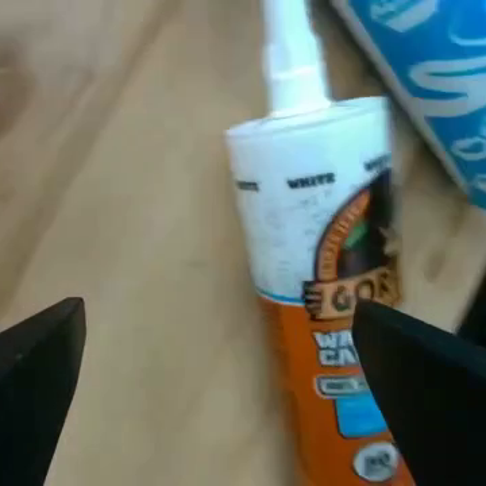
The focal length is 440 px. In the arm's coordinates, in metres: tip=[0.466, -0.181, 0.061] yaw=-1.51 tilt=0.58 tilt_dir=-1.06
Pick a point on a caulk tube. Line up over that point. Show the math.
Caulk tube: pixel (311, 154)
Spot straight below the gripper: (149, 289)
Offset right in the picture ≈ 0.035 m
Offset up in the picture ≈ 0.044 m
Picture right, in the arm's axes = (cos(yaw), sin(yaw)) = (cos(-1.51), sin(-1.51)) = (0.061, -0.998)
Picture up, in the arm's axes = (-sin(yaw), cos(yaw)) = (0.998, 0.061)
Move = offset right × picture right + offset up × picture up = 0.035 × (0.061, -0.998) + 0.044 × (0.998, 0.061) = (0.046, -0.032) m
New position = tip + move = (0.466, -0.181) + (0.046, -0.032) = (0.512, -0.213) m
Length of the move = √(0.046² + (-0.032)²) = 0.056 m
Lined up before moving (within 0.02 m)? 0.056 ≥ 0.02, so no
